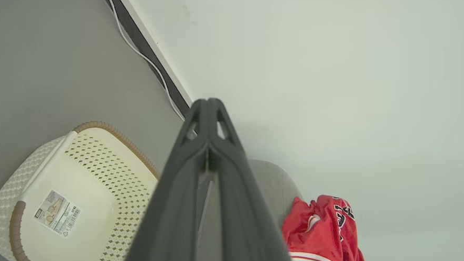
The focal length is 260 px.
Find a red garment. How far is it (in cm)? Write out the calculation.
Pixel: (320, 226)
Edges: (288, 215), (357, 246)
Size in the image = sqrt((357 - 288)**2 + (246 - 215)**2) = 76 px
Physical size ~ 16.0 cm
Depth = focal length * physical size / size in the image = 260 * 16.0 / 76 = 54.7 cm
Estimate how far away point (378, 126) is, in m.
0.68
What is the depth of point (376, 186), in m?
0.83
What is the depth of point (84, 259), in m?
0.45
